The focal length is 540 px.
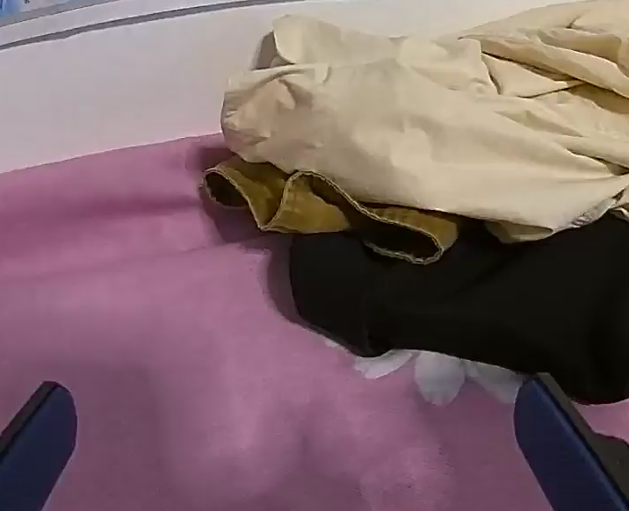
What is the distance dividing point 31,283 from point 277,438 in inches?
7.67

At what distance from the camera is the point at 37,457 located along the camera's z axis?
3.42 inches

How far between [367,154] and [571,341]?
5.32 inches

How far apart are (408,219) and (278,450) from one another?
4.81 inches

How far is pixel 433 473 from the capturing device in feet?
0.695

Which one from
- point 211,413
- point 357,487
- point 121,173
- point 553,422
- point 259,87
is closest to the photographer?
point 553,422

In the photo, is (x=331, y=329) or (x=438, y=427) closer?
(x=438, y=427)

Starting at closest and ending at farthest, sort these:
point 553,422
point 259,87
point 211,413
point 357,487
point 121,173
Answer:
point 553,422, point 357,487, point 211,413, point 259,87, point 121,173

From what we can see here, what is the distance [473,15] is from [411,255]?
22.2cm

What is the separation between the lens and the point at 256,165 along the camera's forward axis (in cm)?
31.7

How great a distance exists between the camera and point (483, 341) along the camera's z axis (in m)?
0.250

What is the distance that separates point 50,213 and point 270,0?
0.214 metres

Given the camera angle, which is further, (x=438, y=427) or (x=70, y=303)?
(x=70, y=303)

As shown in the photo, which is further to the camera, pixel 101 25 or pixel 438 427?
pixel 101 25

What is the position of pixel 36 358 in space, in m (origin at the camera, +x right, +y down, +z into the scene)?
(-0.152, 0.058, 0.263)

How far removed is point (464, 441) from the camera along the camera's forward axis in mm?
224

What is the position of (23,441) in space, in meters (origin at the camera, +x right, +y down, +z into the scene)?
(-0.052, 0.034, 0.083)

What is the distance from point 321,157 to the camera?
0.268 meters

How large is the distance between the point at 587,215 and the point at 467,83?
10.3 cm

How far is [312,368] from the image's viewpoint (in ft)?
0.855

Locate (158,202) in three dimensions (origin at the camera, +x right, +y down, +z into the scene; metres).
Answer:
(-0.111, -0.037, 0.369)

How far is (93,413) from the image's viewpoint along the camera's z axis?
0.237 metres

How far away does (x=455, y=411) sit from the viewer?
0.237 m
